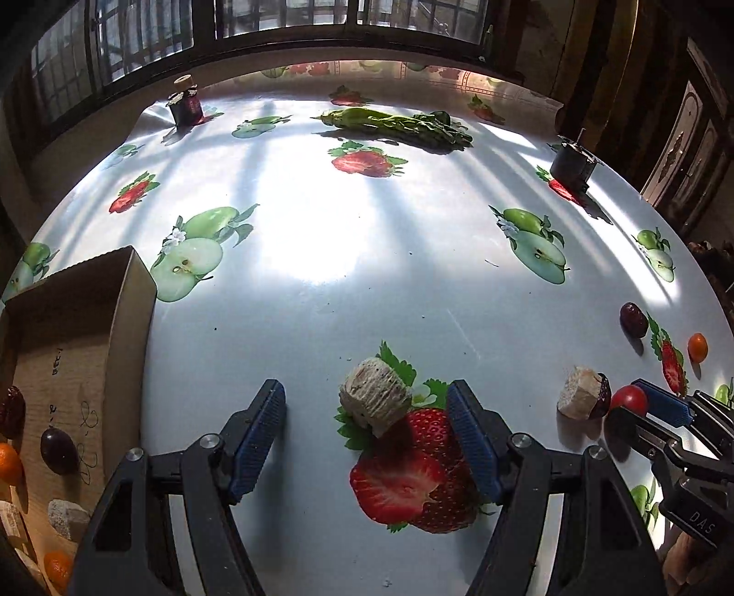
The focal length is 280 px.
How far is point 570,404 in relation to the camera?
10.7 cm

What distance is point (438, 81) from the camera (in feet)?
1.27

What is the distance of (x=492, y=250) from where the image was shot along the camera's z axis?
0.18 metres

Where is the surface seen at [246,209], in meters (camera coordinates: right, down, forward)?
(-0.090, -0.076, 0.191)

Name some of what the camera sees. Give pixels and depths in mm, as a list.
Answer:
- open cardboard box (132, 293): 111 mm
- small jar (186, 107): 315 mm
- beige ridged chunk (374, 396): 97 mm
- dark can (570, 165): 259 mm

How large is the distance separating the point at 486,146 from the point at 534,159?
84 millimetres

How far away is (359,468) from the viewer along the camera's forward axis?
0.10 metres

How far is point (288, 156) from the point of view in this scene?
0.24 meters

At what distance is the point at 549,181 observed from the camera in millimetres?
279

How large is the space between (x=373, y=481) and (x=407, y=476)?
14 millimetres

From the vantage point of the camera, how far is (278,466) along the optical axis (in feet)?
0.33

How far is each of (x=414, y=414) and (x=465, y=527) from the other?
0.195ft

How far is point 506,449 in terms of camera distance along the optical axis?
6.7cm

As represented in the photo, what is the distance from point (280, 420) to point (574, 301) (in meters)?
0.20

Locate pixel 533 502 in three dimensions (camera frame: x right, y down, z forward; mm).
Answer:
(39, 45, 45)

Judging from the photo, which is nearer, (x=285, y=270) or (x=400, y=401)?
(x=400, y=401)

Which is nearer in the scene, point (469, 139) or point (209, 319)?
point (209, 319)

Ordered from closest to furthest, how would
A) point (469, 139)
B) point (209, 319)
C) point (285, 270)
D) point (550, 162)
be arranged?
point (209, 319) → point (285, 270) → point (469, 139) → point (550, 162)
